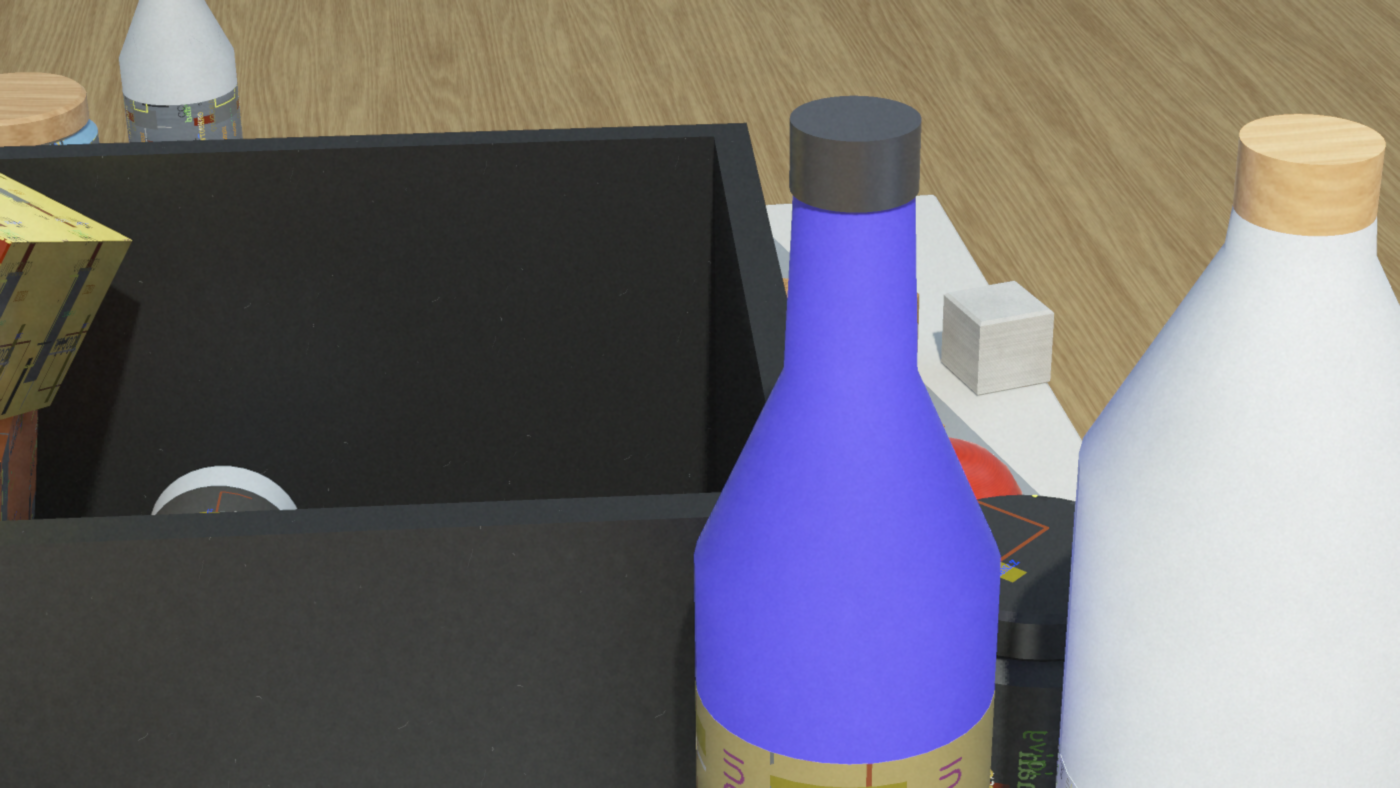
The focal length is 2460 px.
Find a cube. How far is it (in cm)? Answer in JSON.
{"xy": [997, 337], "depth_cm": 109.2}
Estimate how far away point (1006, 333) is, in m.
1.092
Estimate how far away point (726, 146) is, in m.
0.908
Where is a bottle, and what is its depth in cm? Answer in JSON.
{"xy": [848, 511], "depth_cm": 57.6}
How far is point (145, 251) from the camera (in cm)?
92.3
